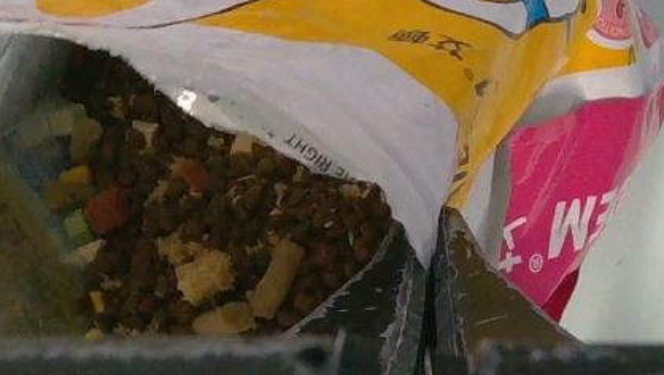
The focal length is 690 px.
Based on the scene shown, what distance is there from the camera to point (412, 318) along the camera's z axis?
0.089 meters

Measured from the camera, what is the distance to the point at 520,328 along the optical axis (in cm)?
8.1

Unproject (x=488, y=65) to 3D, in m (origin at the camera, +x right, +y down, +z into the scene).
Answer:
(0.034, -0.026, 0.143)

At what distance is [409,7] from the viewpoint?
0.152 metres

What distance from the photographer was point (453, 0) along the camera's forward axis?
15.7cm

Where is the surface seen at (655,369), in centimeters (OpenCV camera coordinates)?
(1.6, 0.9, 3.2)

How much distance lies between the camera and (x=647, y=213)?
1.365 ft

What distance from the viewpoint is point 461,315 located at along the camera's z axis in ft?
0.282

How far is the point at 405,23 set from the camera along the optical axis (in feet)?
0.478

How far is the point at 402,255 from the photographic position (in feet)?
0.363

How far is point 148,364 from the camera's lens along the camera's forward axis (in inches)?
1.43
